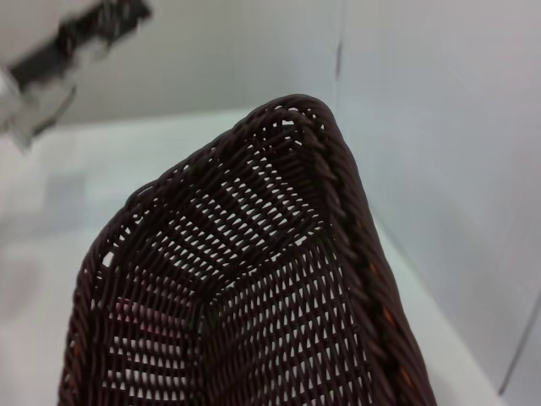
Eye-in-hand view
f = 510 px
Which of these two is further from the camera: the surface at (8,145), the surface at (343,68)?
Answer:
The surface at (8,145).
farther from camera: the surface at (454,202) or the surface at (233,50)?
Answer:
The surface at (233,50).
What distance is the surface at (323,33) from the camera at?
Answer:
68 cm.
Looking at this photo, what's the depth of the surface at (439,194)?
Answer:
46 cm.
